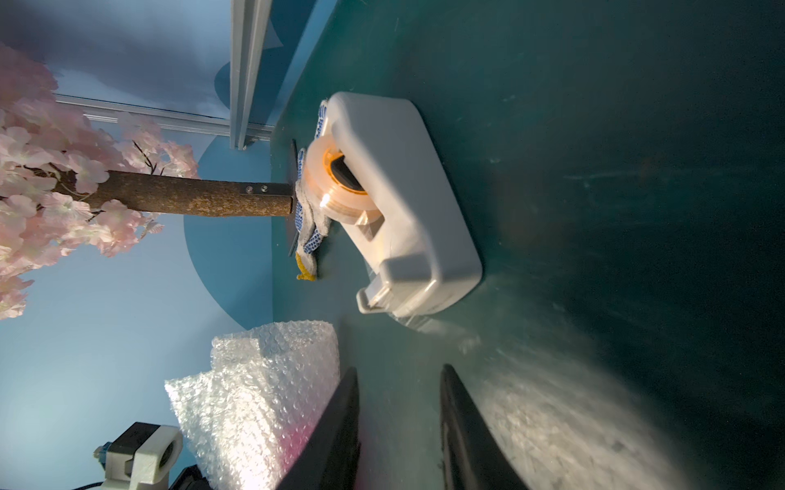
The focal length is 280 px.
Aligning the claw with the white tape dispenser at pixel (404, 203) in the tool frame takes 0.2 in to the right and 1.8 in up.
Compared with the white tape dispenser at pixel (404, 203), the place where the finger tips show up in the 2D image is lower.
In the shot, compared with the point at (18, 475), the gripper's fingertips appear higher.
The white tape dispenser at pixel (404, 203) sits 2.7 in from the gripper's fingertips.
